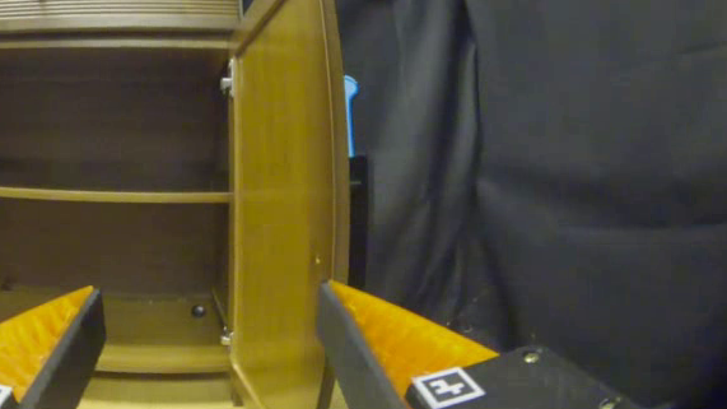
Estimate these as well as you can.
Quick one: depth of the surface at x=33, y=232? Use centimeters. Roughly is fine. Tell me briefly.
From the lens, the surface at x=33, y=232 is about 57 cm away.

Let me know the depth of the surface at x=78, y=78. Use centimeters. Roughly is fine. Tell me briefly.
The surface at x=78, y=78 has a depth from the camera of 54 cm.

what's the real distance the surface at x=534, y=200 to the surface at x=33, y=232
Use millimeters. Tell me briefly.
The surface at x=33, y=232 lies at a distance from the surface at x=534, y=200 of about 1089 mm.

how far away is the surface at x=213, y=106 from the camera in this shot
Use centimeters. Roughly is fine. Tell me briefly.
The surface at x=213, y=106 appears at a camera distance of 69 cm.

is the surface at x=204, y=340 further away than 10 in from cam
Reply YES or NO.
YES

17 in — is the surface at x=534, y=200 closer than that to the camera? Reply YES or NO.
NO

